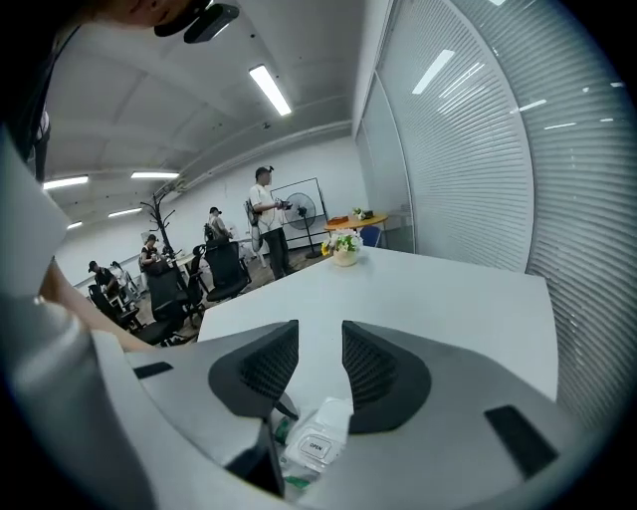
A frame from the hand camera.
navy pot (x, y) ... not in this picture
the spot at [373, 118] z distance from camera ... 1.54 meters
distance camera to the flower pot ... 0.73 meters
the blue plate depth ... not in the image
